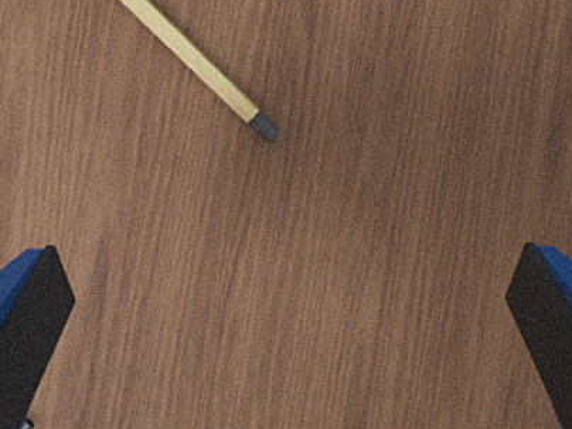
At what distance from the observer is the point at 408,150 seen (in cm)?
24.1

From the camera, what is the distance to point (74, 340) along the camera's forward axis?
0.657 feet

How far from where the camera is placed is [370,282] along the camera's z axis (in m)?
0.238

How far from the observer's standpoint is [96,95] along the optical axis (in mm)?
198

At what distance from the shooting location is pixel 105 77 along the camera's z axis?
0.199 metres

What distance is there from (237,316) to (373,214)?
3.07 inches

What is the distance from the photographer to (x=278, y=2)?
21.8 centimetres

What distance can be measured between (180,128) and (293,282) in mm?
83

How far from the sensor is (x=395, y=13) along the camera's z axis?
0.772 ft

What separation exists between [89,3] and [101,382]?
14.9cm

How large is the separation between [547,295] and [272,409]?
0.164 meters

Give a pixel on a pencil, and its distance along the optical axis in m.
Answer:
[181,46], 0.200 m

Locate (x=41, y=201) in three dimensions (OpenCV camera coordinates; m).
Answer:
(-0.093, -0.005, 0.194)

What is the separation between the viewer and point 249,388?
0.223 meters

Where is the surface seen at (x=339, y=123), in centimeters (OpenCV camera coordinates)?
(2.4, -4.1, 22.9)
